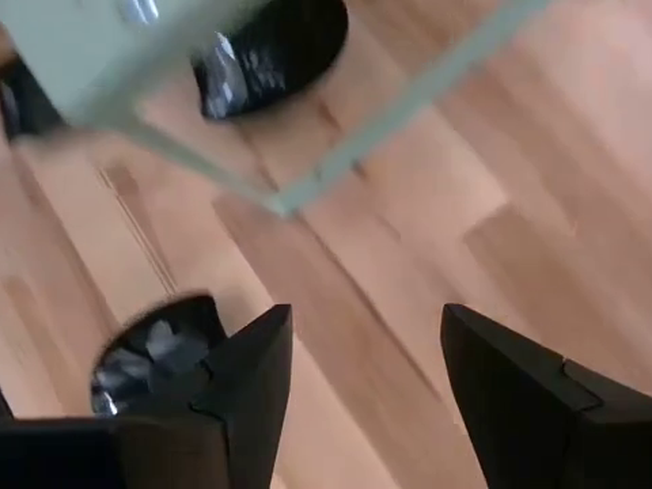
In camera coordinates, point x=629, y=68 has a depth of 21 centimetres.
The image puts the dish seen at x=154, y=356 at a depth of 23 centimetres.
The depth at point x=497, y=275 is 22 centimetres.
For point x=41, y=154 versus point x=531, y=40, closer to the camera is point x=531, y=40.
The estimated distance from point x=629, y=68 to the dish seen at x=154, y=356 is 28 centimetres.
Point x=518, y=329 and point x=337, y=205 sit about 11 centimetres from each other.
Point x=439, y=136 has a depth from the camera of 23 centimetres.
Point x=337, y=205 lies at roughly 24 centimetres from the camera.
